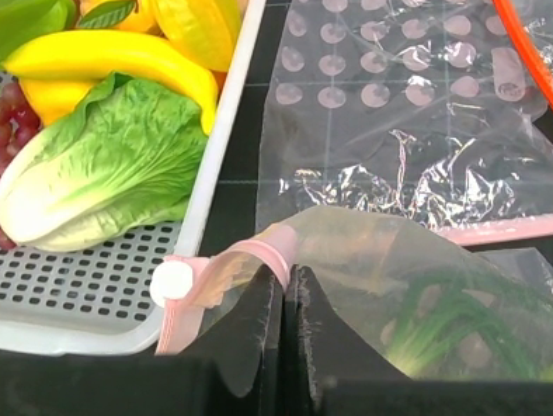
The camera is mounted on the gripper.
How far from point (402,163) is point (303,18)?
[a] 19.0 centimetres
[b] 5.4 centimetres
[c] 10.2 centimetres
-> a
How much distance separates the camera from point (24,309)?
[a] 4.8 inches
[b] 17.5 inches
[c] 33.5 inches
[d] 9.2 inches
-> b
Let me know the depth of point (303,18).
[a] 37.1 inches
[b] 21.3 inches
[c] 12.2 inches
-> b
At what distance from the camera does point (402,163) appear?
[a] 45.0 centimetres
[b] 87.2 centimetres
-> a
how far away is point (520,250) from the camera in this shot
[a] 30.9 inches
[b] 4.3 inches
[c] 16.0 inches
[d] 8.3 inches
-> c
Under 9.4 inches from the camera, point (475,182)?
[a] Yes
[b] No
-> b
